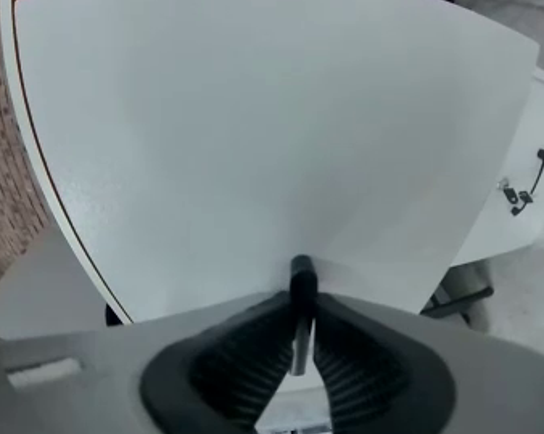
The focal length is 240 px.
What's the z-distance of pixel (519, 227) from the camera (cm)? The depth is 33cm.
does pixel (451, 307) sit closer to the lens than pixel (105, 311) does Yep.
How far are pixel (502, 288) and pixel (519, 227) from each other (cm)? Close to 23cm.
